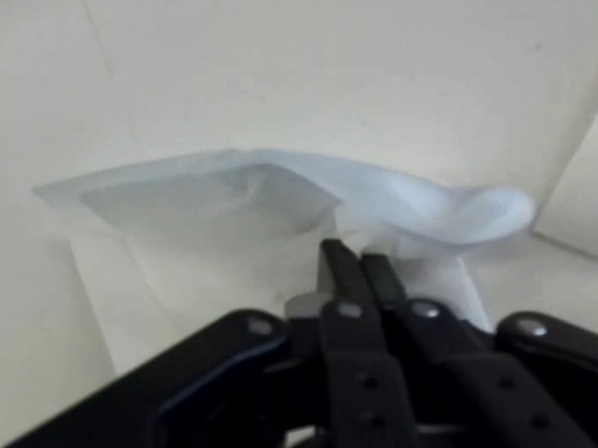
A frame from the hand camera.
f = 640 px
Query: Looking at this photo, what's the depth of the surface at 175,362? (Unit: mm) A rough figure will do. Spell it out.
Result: one hundred seven millimetres
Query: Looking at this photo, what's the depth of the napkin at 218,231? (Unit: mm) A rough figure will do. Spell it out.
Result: one hundred seventy-five millimetres
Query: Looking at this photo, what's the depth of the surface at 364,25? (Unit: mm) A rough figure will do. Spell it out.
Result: one hundred sixty-eight millimetres
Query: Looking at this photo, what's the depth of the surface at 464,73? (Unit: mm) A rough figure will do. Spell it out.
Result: one hundred sixty-seven millimetres
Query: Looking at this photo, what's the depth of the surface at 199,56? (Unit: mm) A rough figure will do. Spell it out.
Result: one hundred seventy-three millimetres
